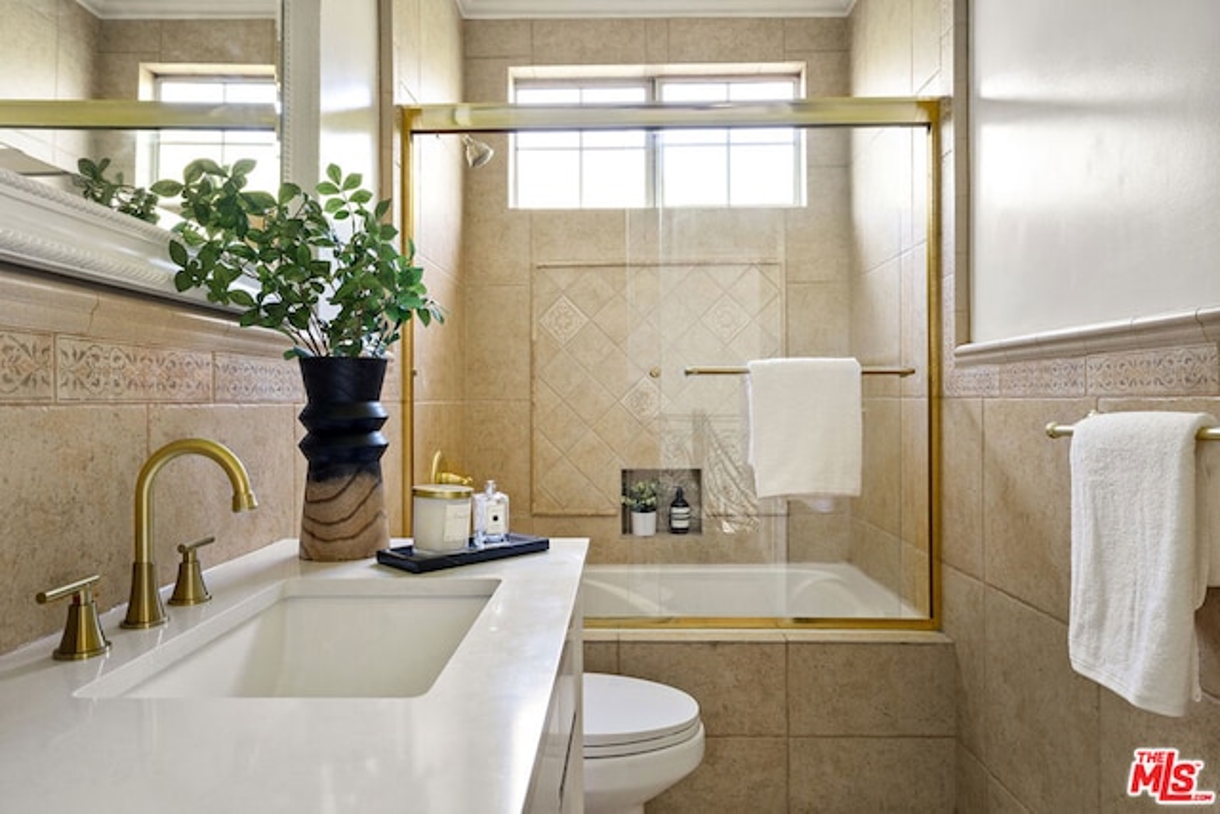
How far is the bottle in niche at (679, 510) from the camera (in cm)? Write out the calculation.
Endpoints: (680, 486), (680, 533)
Real size ≈ 13.5 cm
Size in pixels = 533 - 486 = 47 px
Focal length ≈ 810 px
Depth = focal length · real size / size in pixels = 810 · 13.5 / 47 = 232.7 cm
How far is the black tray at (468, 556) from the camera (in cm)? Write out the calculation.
Endpoints: (378, 563), (550, 544)
Real size ≈ 24.0 cm
Size in pixels = √((550 - 378)² + (563 - 544)²) = 173 px
Depth = focal length · real size / size in pixels = 810 · 24.0 / 173 = 112.4 cm
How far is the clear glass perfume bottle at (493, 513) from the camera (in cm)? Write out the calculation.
Endpoints: (491, 480), (490, 545)
Real size ≈ 9.8 cm
Size in pixels = √((491 - 490)² + (545 - 480)²) = 65 px
Depth = focal length · real size / size in pixels = 810 · 9.8 / 65 = 122.1 cm
